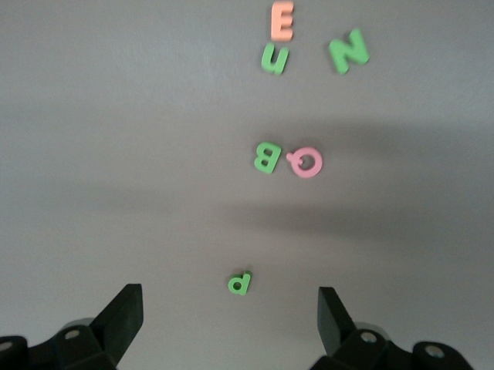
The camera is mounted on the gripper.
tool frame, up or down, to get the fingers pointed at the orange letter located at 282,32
up
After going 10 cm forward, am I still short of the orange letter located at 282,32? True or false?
true
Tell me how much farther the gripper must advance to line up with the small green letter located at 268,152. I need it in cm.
16.9 cm
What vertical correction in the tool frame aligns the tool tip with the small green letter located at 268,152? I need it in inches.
3.4 in up
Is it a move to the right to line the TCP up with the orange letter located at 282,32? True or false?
true
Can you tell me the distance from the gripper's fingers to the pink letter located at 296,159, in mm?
189 mm
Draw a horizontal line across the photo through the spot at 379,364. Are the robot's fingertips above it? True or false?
true
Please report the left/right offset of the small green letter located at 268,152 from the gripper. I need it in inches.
1.2 in right
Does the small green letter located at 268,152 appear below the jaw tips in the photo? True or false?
false
